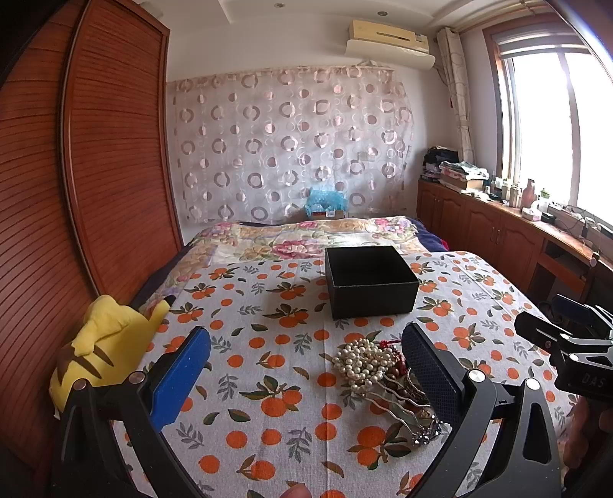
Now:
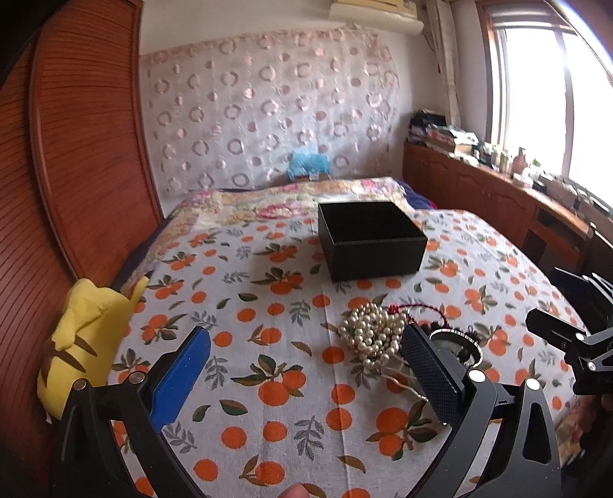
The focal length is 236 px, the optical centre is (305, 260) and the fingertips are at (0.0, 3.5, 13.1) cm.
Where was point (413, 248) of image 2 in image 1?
[406, 291]
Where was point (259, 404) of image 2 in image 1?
[261, 414]
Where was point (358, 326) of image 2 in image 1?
[349, 356]
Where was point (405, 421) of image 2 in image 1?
[383, 439]
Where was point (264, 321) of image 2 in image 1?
[271, 348]
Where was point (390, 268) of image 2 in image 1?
[385, 308]
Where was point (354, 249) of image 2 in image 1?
[353, 292]
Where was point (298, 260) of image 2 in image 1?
[305, 298]
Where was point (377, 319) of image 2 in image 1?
[367, 352]
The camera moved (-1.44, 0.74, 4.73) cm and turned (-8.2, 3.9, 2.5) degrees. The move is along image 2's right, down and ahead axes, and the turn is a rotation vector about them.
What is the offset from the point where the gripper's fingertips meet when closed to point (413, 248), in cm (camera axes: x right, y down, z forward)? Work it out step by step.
Same point in image 1: (406, 291)
Lens distortion: small
With the camera's turn undone = (406, 291) rotated by (8.2, -3.9, -2.5) degrees = (387, 253)
Disparity in x = 387 − 413 = -26 px
Pixels from centre = 387 − 305 = 82 px
Depth = (focal length × move right − pixels from centre × move ahead) / disparity = (236 × (-1.44) − 82 × 4.73) / (-26) = (-339.84 − 387.86) / (-26) = -727.7 / (-26) = 28.0 cm
Right of the camera ≈ 13.8 cm
Down from the camera ≈ -1.6 cm
Offset = (right, down, depth) − fingertips = (13.8, -1.6, 28.0) − (0.0, 3.5, 13.1) = (13.8, -5.1, 14.9) cm
Between the fingers? no
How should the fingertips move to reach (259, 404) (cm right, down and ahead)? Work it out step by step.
Same point in image 1: (261, 414)
Lens distortion: too large to triangulate
Depth ≈ 17.1 cm
Right of the camera ≈ -3.9 cm
Down from the camera ≈ 12.2 cm
Offset = (right, down, depth) − fingertips = (-3.9, 12.2, 17.1) − (0.0, 3.5, 13.1) = (-3.9, 8.7, 4.0) cm
Between the fingers? no
